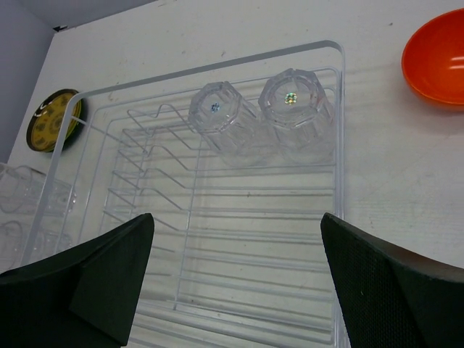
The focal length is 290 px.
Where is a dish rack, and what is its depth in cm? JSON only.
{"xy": [237, 275], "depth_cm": 36.0}
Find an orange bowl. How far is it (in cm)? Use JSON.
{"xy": [432, 61], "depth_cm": 31.3}
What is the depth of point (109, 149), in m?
0.533
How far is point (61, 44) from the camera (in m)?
0.738
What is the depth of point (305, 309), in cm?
31.6
